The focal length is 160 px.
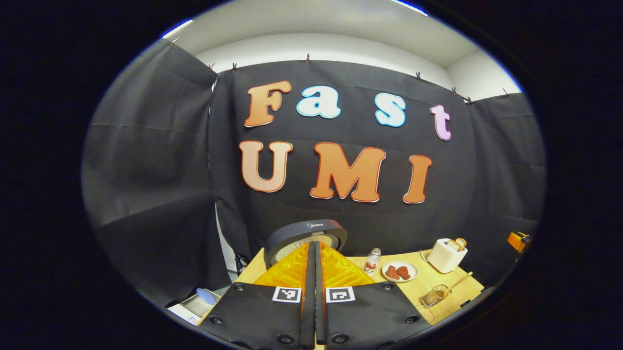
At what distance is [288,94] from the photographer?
75.9 centimetres

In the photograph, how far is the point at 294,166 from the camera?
78.8cm

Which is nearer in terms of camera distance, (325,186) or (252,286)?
(252,286)

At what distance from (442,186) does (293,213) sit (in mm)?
934

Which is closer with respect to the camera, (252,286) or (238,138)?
(252,286)

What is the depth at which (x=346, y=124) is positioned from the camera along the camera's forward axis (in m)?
0.754

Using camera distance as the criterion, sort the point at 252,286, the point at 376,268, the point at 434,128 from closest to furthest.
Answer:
the point at 252,286, the point at 376,268, the point at 434,128

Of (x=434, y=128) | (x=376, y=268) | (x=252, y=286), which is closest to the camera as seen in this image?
(x=252, y=286)

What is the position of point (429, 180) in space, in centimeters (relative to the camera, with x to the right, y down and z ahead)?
(69.4, 2.4, 72.7)

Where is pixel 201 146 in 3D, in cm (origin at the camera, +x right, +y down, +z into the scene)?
(-65.3, -20.6, 73.9)

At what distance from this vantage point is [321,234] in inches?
13.83

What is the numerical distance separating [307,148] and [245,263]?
43.28 inches

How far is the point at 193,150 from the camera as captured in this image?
670 mm

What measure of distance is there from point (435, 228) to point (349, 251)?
2.025ft

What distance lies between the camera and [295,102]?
2.497 ft

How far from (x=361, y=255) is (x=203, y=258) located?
0.993 meters

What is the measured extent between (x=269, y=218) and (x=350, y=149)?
0.628 metres

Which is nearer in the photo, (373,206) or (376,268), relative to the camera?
(376,268)

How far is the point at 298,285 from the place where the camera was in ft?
0.240

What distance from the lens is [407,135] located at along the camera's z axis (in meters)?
0.723

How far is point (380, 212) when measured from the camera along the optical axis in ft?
2.515

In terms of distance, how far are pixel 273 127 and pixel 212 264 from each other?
1103mm

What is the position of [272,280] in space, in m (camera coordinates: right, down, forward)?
(-0.025, 0.077, 0.078)
